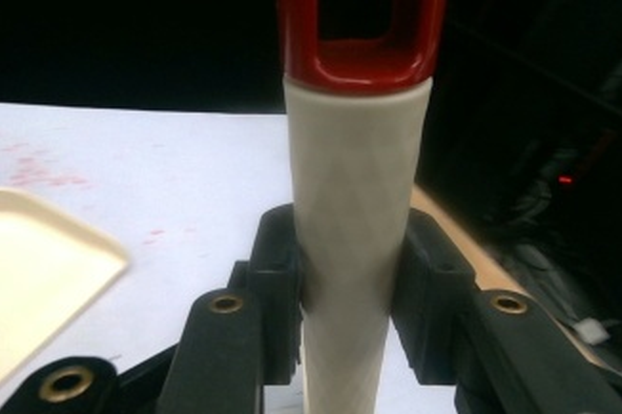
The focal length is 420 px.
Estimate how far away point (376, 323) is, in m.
0.096
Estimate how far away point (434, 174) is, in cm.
135.7
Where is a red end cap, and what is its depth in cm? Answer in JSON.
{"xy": [380, 65], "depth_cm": 6.8}
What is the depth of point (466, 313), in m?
0.075
